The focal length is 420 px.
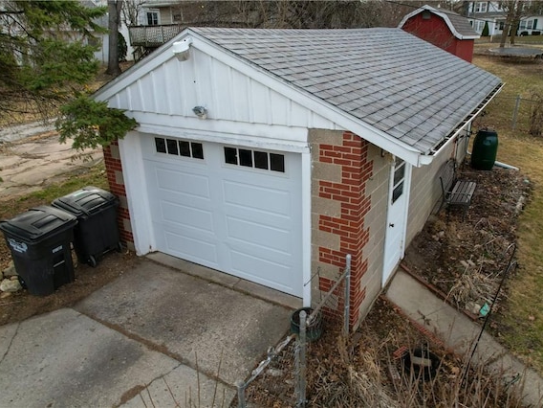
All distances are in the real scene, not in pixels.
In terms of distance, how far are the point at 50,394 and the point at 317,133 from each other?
414 centimetres

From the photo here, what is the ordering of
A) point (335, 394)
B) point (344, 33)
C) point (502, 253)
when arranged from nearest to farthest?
point (335, 394), point (502, 253), point (344, 33)

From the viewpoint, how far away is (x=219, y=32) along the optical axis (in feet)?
18.3

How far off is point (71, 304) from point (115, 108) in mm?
2943

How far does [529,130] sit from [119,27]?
82.3 ft

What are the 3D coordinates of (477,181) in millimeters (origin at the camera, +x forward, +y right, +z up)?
(11031, 5424, 592)

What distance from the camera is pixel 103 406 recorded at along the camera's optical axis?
4.43 meters

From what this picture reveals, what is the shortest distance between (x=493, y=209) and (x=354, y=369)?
20.7 ft

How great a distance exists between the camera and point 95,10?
20.2 ft

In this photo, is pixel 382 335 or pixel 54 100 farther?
pixel 54 100

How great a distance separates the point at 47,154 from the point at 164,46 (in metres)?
9.85

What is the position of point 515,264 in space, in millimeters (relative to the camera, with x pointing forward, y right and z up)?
(7410, 4320, -1073)

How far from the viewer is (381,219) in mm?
5801

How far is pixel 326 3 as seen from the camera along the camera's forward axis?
21922mm

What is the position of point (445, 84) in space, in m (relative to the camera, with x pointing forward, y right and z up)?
(8.09, 3.35, 2.30)

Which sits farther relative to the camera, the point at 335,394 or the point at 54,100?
the point at 54,100

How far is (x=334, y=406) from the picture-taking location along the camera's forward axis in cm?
441

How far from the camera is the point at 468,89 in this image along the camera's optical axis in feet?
28.6

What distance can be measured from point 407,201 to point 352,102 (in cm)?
274

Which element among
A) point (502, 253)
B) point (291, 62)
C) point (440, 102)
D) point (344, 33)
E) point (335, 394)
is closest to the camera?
point (335, 394)

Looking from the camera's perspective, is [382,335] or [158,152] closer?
[382,335]

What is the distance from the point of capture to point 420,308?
6.24 metres

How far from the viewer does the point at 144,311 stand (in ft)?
19.5
